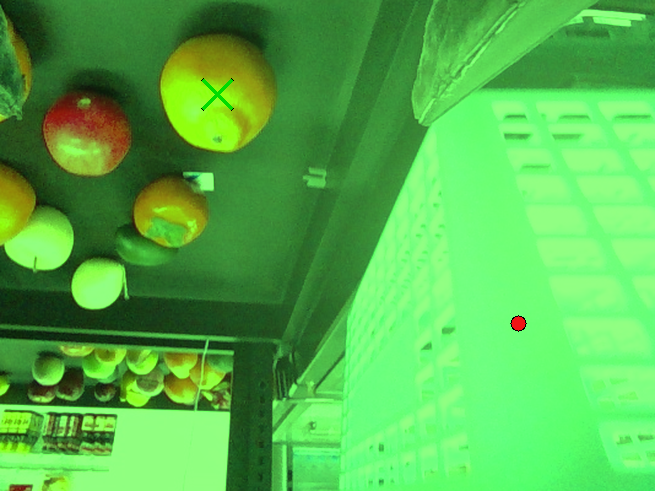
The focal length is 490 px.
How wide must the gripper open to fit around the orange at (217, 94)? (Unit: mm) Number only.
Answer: 100
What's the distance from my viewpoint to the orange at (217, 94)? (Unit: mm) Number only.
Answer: 394
